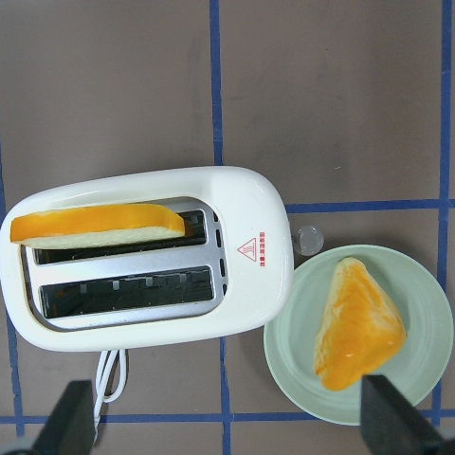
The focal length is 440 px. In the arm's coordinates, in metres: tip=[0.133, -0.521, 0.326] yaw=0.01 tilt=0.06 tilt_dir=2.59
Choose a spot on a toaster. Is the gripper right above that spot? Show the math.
Toaster: pixel (215, 282)
Where the gripper would land: (220, 292)
Error right in the picture ≈ -0.003 m
Error up in the picture ≈ 0.008 m
Picture right, in the arm's axes = (cos(yaw), sin(yaw)) = (cos(0.01), sin(0.01)) = (1.000, 0.010)
Picture up, in the arm's axes = (-sin(yaw), cos(yaw)) = (-0.010, 1.000)
Move = error right · picture right + error up · picture up = -0.003 · (1.000, 0.010) + 0.008 · (-0.010, 1.000) = (-0.003, 0.008) m
Goal = tip + move = (0.133, -0.521) + (-0.003, 0.008) = (0.130, -0.513) m
Length of the move = √((-0.003)² + 0.008²) = 0.009 m
Lined up (within 0.02 m)? 0.009 < 0.02, so yes
